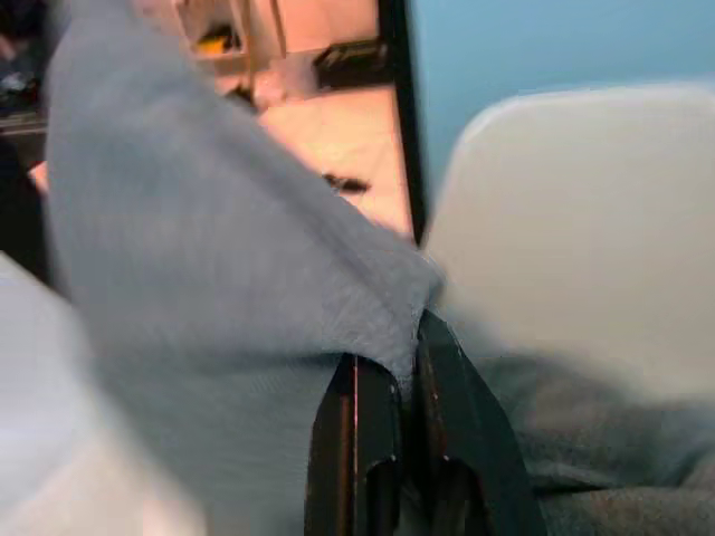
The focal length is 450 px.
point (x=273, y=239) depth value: 4.2in.
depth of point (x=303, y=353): 4.0in.
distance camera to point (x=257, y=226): 4.3in.
